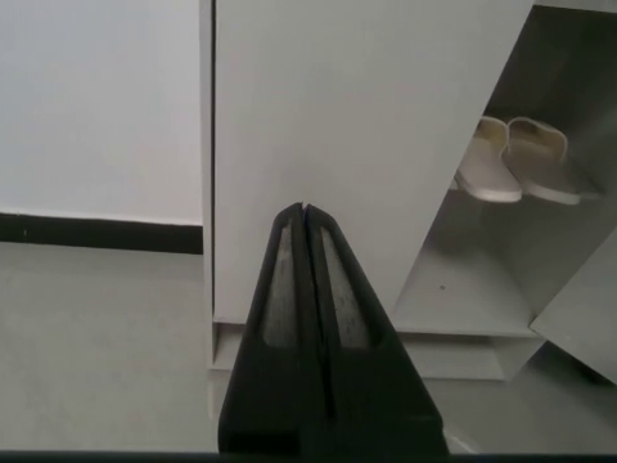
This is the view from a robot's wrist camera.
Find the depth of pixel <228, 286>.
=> 20.1 inches
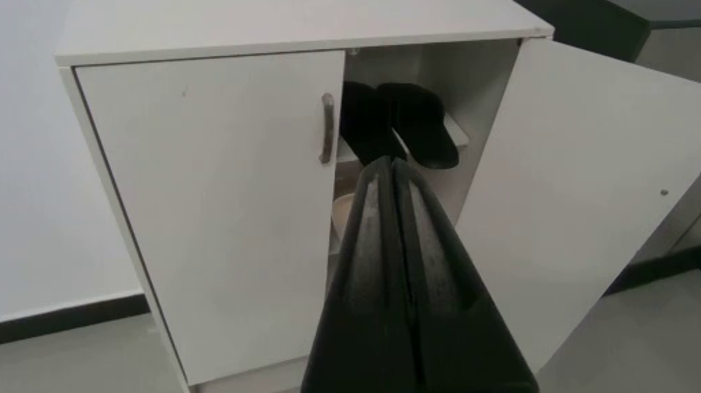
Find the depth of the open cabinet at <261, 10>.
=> 18.1 inches
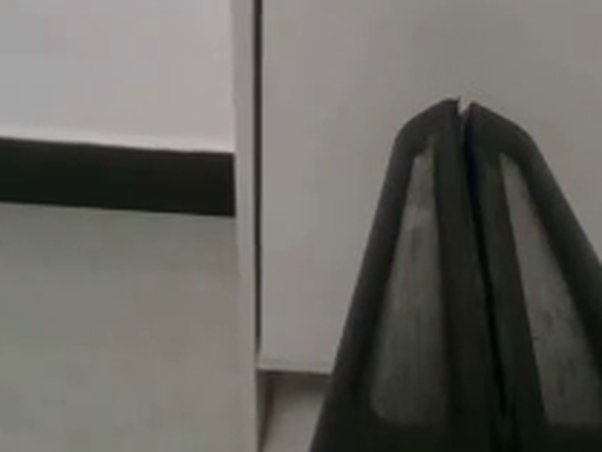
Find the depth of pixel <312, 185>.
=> 18.4 inches
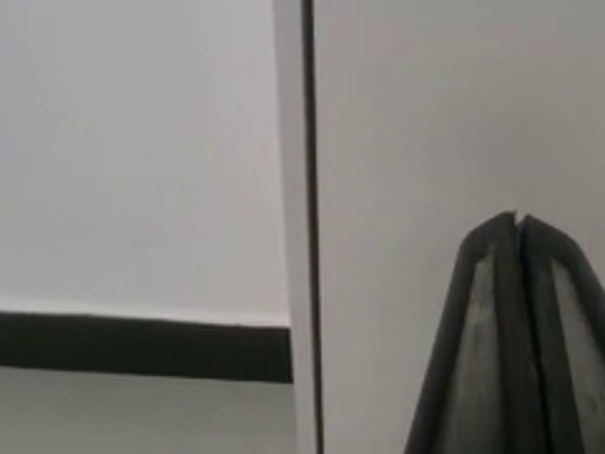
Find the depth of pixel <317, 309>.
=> 13.3 inches
